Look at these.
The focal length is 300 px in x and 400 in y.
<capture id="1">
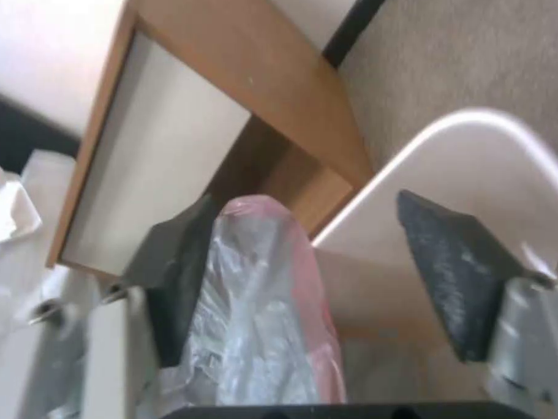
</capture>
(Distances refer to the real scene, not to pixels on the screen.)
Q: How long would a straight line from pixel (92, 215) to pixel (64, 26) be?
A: The distance from pixel (92, 215) to pixel (64, 26) is 0.355 m.
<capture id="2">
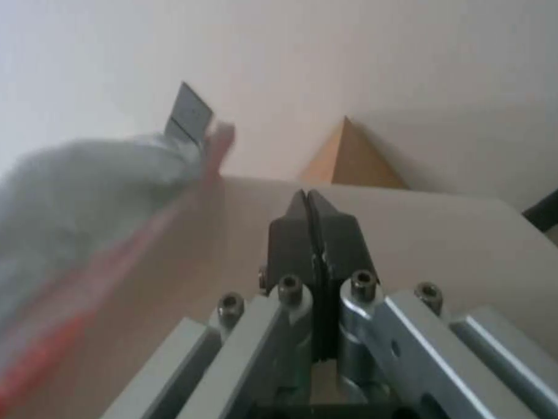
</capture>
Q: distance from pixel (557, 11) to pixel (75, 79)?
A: The distance separating pixel (557, 11) and pixel (75, 79) is roughly 1.035 m.
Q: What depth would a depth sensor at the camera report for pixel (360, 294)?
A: The z-distance from the camera to pixel (360, 294) is 0.092 m.
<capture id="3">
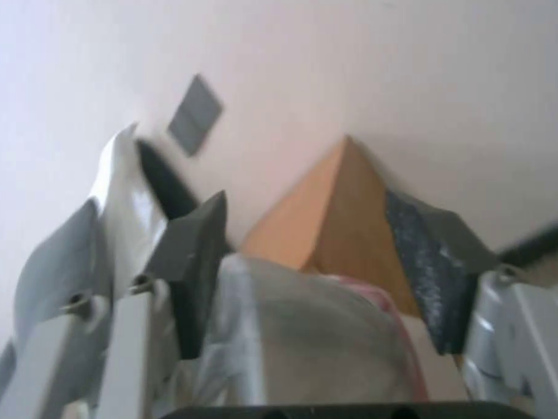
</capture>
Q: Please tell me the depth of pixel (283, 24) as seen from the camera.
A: Along the camera's viewing axis, pixel (283, 24) is 0.626 m out.
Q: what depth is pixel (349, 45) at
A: Pixel (349, 45) sits 0.602 m from the camera.
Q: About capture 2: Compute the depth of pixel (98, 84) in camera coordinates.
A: Pixel (98, 84) lies at roughly 0.770 m from the camera.
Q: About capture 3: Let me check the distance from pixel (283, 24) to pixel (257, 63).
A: In the real scene, pixel (283, 24) and pixel (257, 63) are separated by 0.091 m, point to point.
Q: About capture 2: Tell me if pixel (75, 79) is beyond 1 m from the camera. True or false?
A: False
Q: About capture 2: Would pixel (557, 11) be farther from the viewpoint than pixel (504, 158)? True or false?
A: False
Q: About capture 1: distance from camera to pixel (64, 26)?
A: Pixel (64, 26) is at a depth of 0.601 m.
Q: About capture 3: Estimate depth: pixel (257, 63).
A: The distance from the camera to pixel (257, 63) comes out to 0.681 m.
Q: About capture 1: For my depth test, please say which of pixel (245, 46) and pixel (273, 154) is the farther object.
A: From the camera's viewpoint, the farther of pixel (245, 46) and pixel (273, 154) is pixel (273, 154).
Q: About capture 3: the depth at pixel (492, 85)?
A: Looking through the camera, pixel (492, 85) is about 0.548 m away.
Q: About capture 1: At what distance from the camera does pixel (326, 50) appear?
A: From the lens, pixel (326, 50) is about 0.717 m away.
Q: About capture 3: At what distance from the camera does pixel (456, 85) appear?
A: Pixel (456, 85) lies at roughly 0.569 m from the camera.
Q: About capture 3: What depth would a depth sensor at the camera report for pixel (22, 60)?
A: Measured from the camera, pixel (22, 60) is 0.839 m away.
